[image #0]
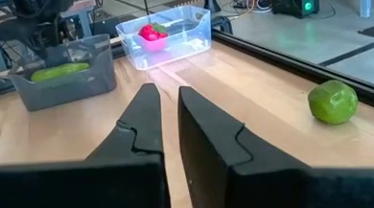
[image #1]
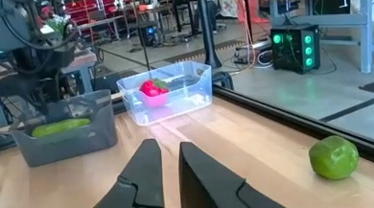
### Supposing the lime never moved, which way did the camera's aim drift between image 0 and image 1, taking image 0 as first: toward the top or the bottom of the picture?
The top

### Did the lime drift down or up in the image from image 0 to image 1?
Down

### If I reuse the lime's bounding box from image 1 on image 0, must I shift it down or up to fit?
Up

